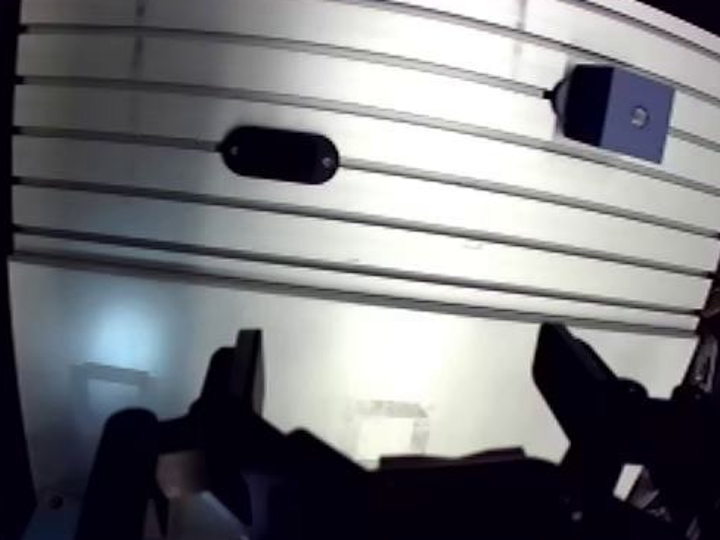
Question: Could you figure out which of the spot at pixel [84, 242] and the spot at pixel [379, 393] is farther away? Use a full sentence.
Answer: Between the spot at pixel [84, 242] and the spot at pixel [379, 393], the object deeper in the scene is the spot at pixel [379, 393].

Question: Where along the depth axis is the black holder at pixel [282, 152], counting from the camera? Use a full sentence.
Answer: The depth of the black holder at pixel [282, 152] is 18.9 inches.

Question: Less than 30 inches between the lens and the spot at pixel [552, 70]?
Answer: Yes.

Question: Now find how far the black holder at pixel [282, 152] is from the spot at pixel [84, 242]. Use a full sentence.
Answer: Taking depth into account, the spot at pixel [84, 242] and the black holder at pixel [282, 152] are 8.5 inches apart.

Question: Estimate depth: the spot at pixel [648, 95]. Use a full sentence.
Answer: The spot at pixel [648, 95] lies at roughly 17.7 inches from the camera.

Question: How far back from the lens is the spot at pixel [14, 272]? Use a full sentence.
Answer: In this image, the depth of the spot at pixel [14, 272] is roughly 19.2 inches.

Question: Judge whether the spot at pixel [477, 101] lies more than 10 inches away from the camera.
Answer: Yes.

